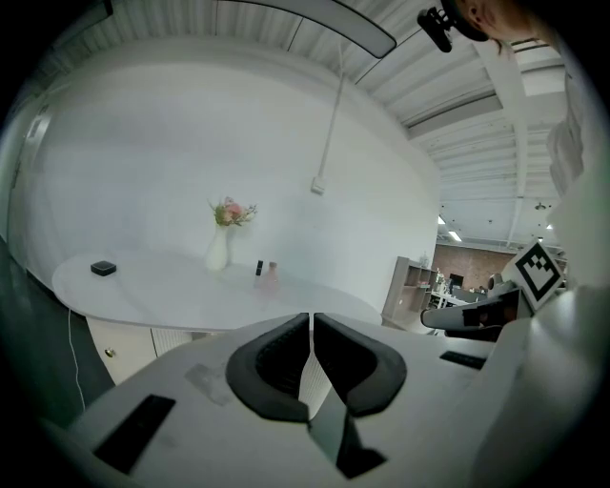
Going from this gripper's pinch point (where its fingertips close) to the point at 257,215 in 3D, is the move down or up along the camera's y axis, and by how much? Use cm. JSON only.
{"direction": "up", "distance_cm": 20.4}

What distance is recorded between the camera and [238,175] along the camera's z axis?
0.69 m

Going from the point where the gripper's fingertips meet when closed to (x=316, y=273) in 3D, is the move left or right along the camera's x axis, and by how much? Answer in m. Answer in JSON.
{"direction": "right", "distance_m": 0.056}

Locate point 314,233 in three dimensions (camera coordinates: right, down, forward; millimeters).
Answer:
(44, -59, 892)

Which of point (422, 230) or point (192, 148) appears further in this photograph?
point (422, 230)

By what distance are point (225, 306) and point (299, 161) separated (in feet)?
2.77

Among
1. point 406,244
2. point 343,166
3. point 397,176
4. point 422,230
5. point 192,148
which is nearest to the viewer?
point 192,148

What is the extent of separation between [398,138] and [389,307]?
1731mm

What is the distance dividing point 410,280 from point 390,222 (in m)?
0.68

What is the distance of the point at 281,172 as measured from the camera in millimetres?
780

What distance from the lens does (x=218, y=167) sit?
0.65 meters

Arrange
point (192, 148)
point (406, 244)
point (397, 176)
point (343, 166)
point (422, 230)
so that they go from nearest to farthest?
point (192, 148), point (343, 166), point (397, 176), point (406, 244), point (422, 230)

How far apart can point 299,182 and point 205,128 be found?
64.9cm

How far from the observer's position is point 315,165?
852 mm

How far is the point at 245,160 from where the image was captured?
2.282 ft

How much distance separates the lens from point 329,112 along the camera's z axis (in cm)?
85.2

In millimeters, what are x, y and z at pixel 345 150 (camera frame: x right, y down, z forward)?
(282, -685, 929)

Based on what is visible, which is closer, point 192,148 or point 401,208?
point 192,148

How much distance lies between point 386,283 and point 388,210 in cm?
67.1

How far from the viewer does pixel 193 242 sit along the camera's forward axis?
635 mm

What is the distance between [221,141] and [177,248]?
2.050 feet

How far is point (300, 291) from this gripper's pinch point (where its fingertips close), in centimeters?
51.8

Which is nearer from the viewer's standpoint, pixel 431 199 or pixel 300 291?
pixel 300 291

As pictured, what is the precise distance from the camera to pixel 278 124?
735 mm

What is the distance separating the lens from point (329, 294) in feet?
2.09

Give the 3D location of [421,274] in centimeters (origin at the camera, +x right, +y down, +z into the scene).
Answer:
(127.8, 34.3, 133.7)

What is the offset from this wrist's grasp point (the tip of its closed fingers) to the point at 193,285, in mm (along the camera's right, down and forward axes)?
(-355, 76, 256)
